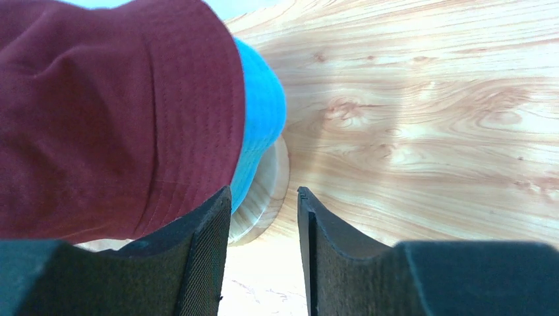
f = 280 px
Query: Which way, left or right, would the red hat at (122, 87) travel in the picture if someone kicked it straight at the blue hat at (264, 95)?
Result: right
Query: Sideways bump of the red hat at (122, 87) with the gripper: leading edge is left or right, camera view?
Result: left
